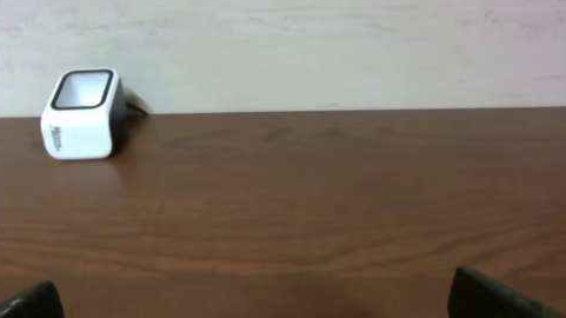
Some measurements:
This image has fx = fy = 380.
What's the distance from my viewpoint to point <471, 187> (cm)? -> 43.3
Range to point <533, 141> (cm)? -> 53.0
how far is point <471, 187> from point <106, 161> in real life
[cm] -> 43.5
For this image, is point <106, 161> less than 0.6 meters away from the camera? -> Yes
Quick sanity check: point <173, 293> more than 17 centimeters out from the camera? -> Yes
